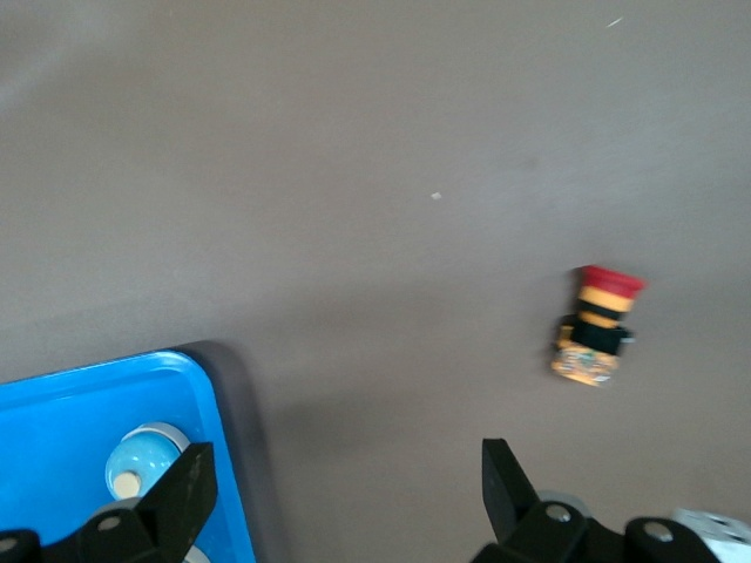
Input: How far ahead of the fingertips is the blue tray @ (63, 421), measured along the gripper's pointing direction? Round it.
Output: 20 cm
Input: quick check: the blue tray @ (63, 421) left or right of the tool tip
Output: left
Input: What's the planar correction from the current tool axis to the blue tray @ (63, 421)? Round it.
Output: left by 25 cm, down by 8 cm
